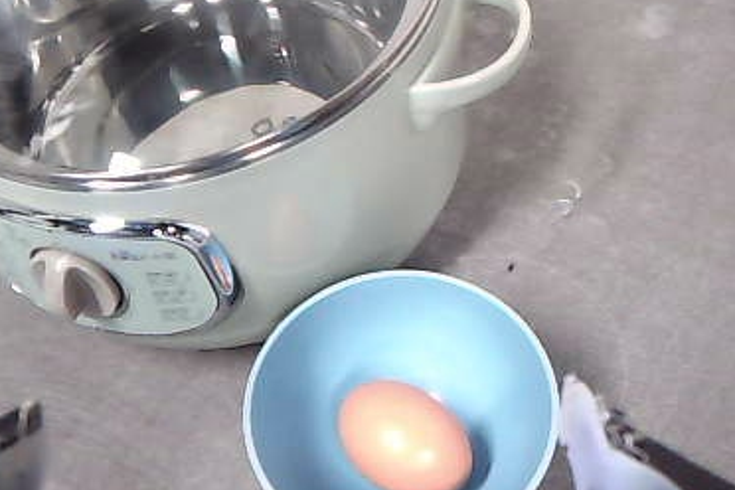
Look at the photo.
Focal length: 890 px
how far to strafe and how far to raise or lower to aim at the brown egg
Options: right: 1.4 inches, up: 4.8 inches | left: 1.4 inches, up: 4.8 inches | right: 1.4 inches, down: 4.8 inches | left: 1.4 inches, down: 4.8 inches
Answer:
right: 1.4 inches, down: 4.8 inches
How far is the knob at (76, 285) from the end effector fingertips?
Options: 9.3 inches | 4.3 inches | 20.2 inches
Answer:
9.3 inches
With 15 inches more along my pointing direction, would I still be short of the brown egg?
Options: Yes | No
Answer:
No
